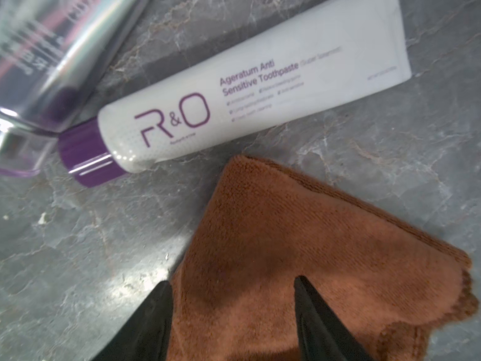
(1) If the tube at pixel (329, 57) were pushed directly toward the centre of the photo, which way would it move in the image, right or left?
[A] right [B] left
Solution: B
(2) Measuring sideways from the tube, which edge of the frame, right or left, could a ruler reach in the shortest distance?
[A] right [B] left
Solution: A
